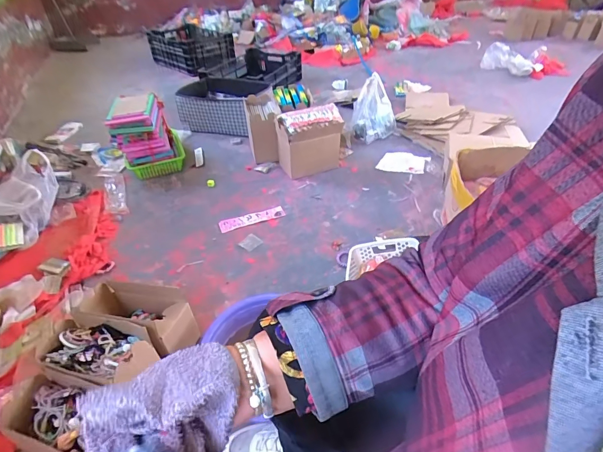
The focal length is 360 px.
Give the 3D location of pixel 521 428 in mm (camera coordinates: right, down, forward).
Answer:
(110, 101, 180)

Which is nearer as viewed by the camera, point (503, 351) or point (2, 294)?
point (503, 351)

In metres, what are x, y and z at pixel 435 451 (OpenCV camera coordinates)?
(0.086, 0.144, 0.229)

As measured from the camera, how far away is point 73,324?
77.1 centimetres

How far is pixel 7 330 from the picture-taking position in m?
0.922

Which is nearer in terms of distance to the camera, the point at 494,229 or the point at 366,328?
the point at 494,229

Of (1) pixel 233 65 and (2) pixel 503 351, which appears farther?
(1) pixel 233 65

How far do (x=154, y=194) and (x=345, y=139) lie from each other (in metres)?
0.920

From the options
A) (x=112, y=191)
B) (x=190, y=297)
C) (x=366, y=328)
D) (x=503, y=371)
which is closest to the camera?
(x=503, y=371)

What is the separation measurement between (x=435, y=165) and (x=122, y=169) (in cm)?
142.0

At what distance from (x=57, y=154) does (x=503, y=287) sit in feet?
6.790

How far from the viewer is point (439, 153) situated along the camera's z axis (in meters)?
1.634

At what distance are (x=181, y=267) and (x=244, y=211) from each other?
341 mm

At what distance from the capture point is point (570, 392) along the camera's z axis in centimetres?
13.7

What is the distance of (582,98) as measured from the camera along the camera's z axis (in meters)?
0.199

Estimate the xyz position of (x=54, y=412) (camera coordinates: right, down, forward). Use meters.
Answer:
(-0.435, 0.329, 0.634)

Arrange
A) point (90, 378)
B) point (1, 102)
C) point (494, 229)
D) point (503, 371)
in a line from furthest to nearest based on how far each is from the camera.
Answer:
point (1, 102), point (90, 378), point (494, 229), point (503, 371)

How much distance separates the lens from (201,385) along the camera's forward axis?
0.266m

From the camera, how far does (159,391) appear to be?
0.859 ft

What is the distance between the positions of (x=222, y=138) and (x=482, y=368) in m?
1.844

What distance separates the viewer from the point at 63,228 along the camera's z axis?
131.3 centimetres

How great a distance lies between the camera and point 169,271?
1114 millimetres

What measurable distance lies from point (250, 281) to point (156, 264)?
326 millimetres
